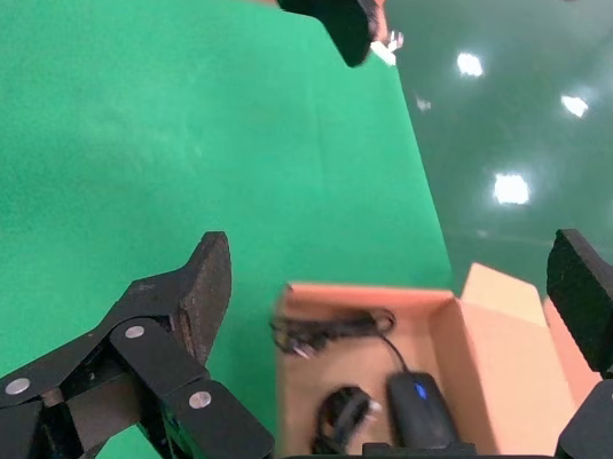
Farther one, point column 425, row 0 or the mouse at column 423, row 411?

Point column 425, row 0.

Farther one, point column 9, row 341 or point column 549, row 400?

Point column 549, row 400.

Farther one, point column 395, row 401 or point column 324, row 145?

Point column 324, row 145.

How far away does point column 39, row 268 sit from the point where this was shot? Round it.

18 inches.

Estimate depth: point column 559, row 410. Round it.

20 inches.

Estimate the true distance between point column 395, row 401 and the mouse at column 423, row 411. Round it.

1 inch.

